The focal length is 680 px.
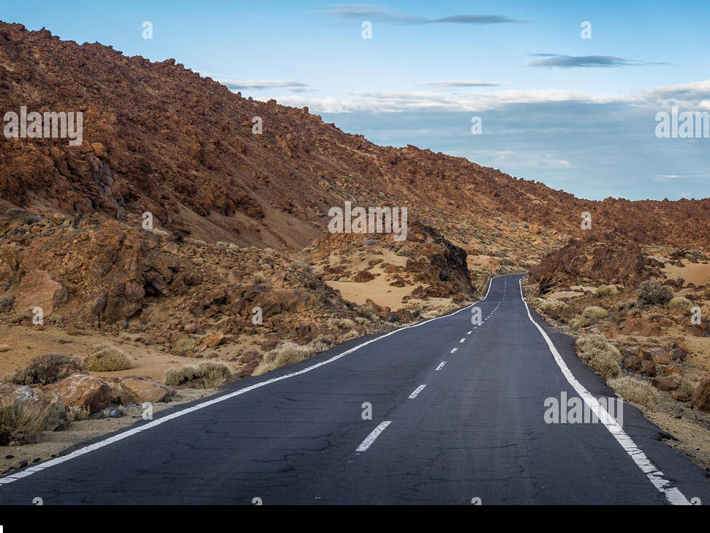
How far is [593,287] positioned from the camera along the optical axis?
186 ft

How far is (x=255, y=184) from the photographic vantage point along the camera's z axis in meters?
79.0

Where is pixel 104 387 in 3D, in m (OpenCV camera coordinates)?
(-3.90, 1.89, 10.71)

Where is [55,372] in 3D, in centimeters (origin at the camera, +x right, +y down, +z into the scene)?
(-648, 228, 1487)

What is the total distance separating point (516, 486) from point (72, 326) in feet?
58.7

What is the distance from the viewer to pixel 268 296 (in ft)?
80.2

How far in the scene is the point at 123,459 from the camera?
23.2 ft

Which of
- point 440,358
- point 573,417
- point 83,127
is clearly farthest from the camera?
point 83,127

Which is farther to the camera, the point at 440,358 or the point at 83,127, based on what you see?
the point at 83,127

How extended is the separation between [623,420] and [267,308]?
1578 cm

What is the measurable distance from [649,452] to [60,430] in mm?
7361

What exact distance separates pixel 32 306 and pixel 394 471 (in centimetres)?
1860

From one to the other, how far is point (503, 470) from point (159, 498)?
130 inches

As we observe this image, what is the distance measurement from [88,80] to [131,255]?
55.0m

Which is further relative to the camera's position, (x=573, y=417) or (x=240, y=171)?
(x=240, y=171)

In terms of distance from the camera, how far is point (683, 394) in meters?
14.8

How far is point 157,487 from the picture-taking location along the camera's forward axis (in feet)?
20.1

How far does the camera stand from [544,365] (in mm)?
16394

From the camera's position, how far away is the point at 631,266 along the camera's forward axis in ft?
185

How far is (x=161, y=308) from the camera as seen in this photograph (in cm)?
2331

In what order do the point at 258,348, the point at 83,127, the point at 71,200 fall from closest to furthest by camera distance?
1. the point at 258,348
2. the point at 71,200
3. the point at 83,127

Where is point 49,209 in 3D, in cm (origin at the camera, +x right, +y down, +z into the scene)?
(-1803, -335, 4043)
